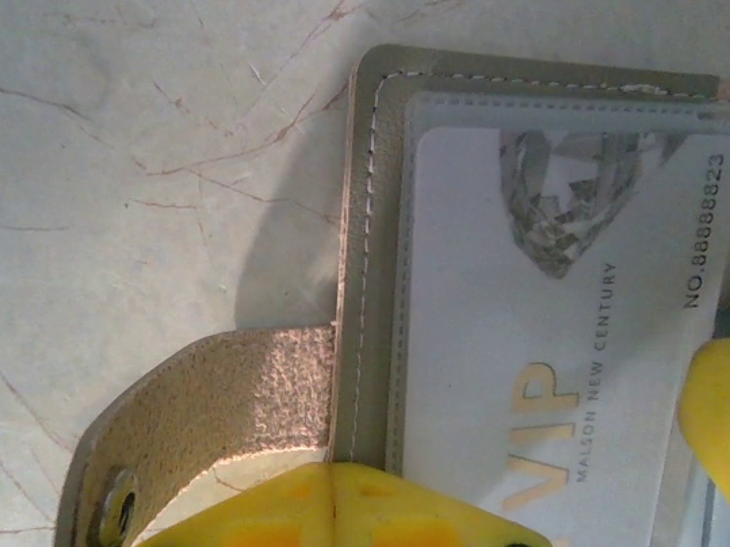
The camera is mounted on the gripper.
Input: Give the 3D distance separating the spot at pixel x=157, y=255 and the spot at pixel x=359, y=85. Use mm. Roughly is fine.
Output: 38mm.
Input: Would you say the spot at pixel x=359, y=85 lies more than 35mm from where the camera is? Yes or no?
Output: Yes.
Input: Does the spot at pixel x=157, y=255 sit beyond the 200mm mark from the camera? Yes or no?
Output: No.
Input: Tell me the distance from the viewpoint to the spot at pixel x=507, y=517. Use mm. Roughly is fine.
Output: 92mm.
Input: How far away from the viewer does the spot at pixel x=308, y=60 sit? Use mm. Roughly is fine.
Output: 76mm.
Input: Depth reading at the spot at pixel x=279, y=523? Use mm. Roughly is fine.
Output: 68mm.
